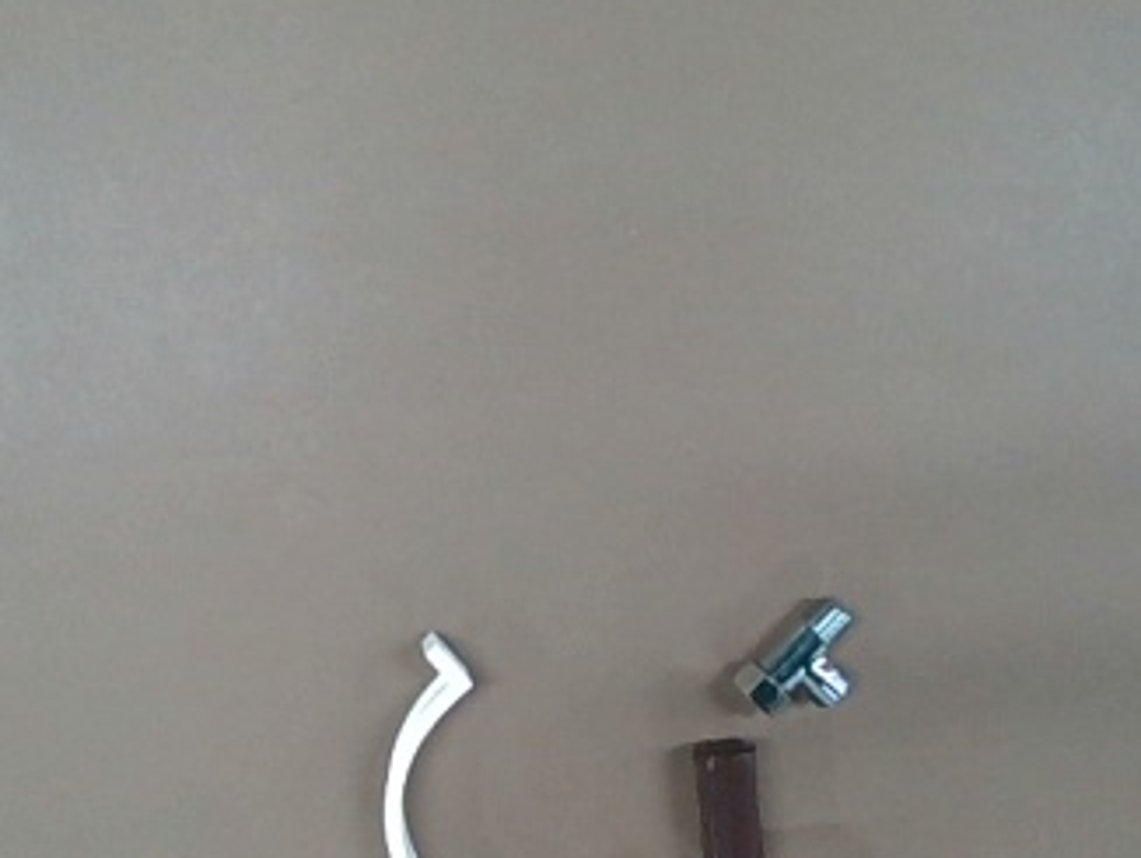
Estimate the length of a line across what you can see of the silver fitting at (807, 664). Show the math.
True span ≈ 4.0 cm
Edge pixels: (783, 639), (841, 700)
Span in the image = √((841 − 783)² + (700 − 639)²) = 84 px
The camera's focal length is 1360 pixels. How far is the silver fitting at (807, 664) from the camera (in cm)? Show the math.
Distance from the camera = focal length × true span / span in the image = 1360 × 4.0 / 84 = 64.8 cm
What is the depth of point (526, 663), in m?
0.633
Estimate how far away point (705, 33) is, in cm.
59.2
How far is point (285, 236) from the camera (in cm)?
60.0
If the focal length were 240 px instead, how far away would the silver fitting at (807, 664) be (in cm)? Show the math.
Distance from the camera = focal length × true span / span in the image = 240 × 4.0 / 84 = 11.4 cm
